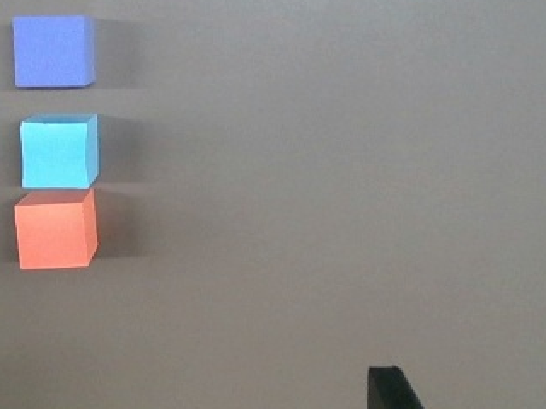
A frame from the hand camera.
Taken left-right from the claw, the blue block at 52,45 is located 0.13 meters left.
The vertical component of the blue block at 52,45's offset from the gripper axis, in the wrist image, is 0.09 meters up.
Seen from the camera, the blue block at 52,45 lies at a depth of 0.57 meters.
